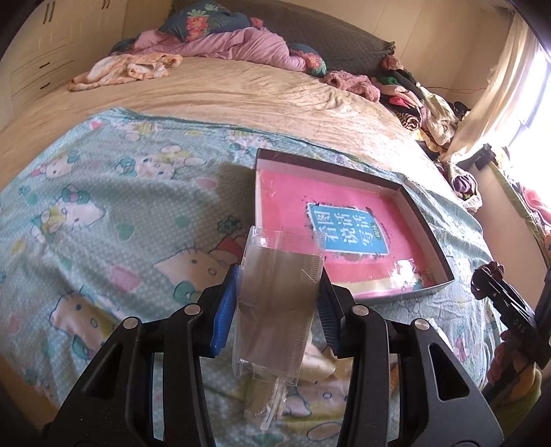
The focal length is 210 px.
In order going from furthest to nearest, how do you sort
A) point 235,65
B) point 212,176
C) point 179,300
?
1. point 235,65
2. point 212,176
3. point 179,300

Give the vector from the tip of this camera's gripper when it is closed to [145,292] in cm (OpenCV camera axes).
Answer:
(-11.7, 3.1, 2.7)

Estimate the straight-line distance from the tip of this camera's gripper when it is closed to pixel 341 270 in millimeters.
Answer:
136

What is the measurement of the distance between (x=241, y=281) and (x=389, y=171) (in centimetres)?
50.1

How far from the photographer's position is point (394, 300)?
0.21 meters

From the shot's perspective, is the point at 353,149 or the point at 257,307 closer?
the point at 257,307

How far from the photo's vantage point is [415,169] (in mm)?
595

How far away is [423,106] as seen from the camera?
125.7 centimetres

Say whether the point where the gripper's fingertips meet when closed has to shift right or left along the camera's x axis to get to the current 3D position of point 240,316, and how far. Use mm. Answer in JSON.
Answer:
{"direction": "left", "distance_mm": 19}

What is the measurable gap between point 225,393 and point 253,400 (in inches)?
0.94

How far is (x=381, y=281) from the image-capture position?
24.2cm

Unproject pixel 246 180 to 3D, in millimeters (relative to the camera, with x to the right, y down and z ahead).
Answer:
(-41, -56, 299)

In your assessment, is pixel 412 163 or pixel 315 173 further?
pixel 412 163

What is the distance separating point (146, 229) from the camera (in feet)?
0.68

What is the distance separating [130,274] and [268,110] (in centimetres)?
51.2

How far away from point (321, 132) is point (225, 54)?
1034mm

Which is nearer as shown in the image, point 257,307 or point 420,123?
point 257,307

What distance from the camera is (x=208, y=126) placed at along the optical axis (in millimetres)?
374

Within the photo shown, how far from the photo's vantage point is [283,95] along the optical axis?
655 millimetres

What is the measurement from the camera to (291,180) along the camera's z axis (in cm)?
32.7

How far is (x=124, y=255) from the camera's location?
173 millimetres

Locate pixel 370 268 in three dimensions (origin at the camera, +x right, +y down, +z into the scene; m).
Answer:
(0.124, 0.064, 0.253)

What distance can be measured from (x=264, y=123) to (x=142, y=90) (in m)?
0.42

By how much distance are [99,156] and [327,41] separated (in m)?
1.95

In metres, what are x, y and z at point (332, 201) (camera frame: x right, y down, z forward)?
(0.090, -0.029, 0.325)

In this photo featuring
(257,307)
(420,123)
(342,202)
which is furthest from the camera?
(420,123)

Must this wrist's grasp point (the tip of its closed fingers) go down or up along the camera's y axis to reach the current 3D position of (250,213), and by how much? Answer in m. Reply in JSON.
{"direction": "up", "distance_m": 0.042}
